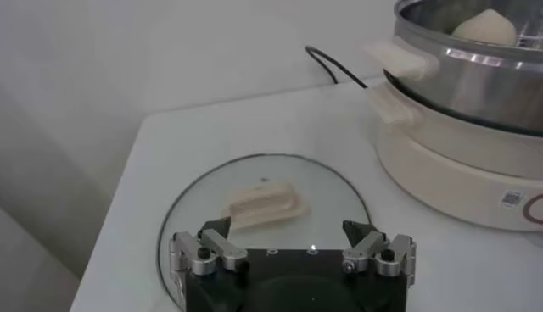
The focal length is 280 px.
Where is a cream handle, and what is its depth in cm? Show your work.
Pixel: (265, 203)
Endpoints: (222, 212), (300, 195)
Size in the image = sqrt((300 - 222)**2 + (212 - 195)**2) = 80 px
True size ~ 10.2 cm
Depth = focal length * true size / size in the image = 280 * 10.2 / 80 = 35.7 cm
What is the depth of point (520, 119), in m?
0.256
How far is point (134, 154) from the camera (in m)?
0.519
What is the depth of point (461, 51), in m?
0.260
